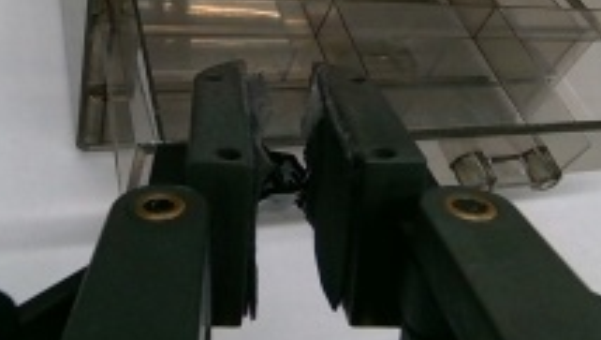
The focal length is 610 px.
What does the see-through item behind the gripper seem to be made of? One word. Plastic
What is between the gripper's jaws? A small, crumpled-looking black thing
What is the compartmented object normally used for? It is normally used for storing and organizing small items.
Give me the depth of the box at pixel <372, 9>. approx. 23.1 cm
